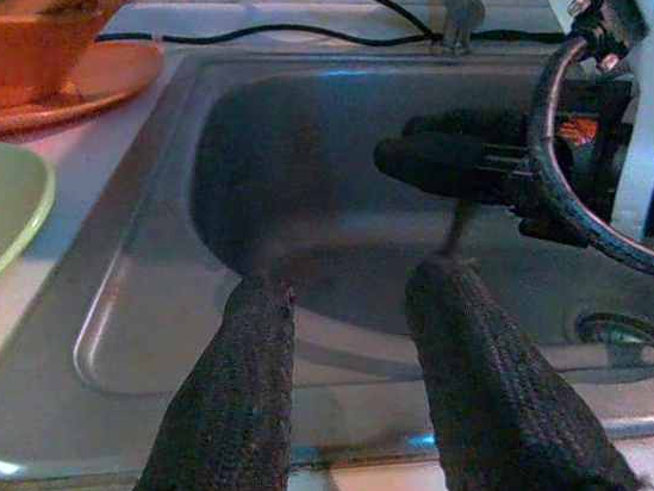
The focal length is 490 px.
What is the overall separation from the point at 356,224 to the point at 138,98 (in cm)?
24.3

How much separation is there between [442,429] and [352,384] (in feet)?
0.138

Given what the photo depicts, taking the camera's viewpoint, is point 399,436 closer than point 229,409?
No

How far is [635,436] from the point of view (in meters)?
0.110

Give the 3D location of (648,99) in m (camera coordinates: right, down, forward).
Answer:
(0.100, -0.045, 0.152)

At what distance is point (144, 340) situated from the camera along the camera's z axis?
12.8 centimetres

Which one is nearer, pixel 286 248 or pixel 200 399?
pixel 200 399

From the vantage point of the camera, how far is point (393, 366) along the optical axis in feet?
0.402

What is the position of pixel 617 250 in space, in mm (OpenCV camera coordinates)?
(99, 2, 165)

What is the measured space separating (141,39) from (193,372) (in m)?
0.469

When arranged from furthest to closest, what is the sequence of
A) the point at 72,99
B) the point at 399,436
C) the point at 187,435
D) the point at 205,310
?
the point at 72,99, the point at 205,310, the point at 399,436, the point at 187,435

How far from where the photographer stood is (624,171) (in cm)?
16.0

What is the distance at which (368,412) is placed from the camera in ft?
0.360

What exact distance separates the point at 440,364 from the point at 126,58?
0.361 meters

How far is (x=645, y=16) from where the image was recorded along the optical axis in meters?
0.143

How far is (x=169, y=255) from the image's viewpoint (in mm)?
164

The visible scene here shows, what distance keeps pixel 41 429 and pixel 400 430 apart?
0.080 m

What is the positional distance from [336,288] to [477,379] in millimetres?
366

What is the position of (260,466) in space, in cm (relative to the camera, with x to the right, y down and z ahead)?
(-0.8, 2.8, 6.0)

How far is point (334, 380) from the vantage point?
4.64 inches

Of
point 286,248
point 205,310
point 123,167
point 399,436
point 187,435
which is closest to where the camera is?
point 187,435

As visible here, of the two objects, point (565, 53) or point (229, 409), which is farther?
point (565, 53)

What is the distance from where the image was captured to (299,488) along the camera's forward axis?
0.098 meters
